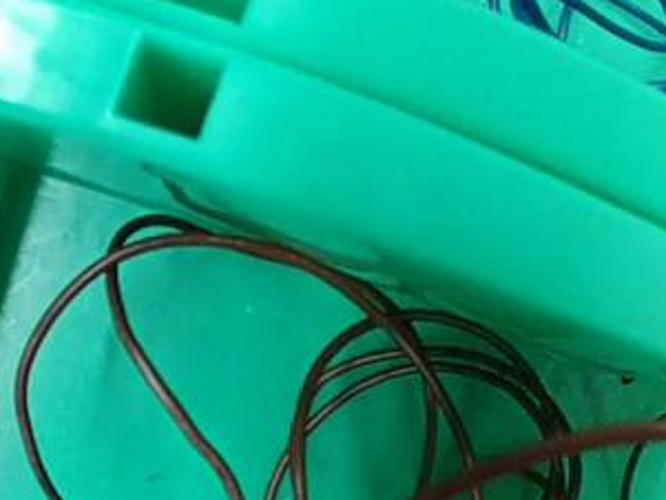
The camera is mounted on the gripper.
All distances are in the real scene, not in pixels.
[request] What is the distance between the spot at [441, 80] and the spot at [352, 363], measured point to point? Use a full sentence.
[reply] The estimated distance from the spot at [352, 363] to the spot at [441, 80] is 0.080 m.
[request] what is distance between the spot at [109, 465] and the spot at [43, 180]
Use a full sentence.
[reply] The 3D distance between the spot at [109, 465] and the spot at [43, 180] comes to 0.052 m.
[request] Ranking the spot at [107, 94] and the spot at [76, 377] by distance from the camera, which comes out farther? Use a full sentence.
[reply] From the camera's viewpoint, the farther of the spot at [107, 94] and the spot at [76, 377] is the spot at [76, 377].
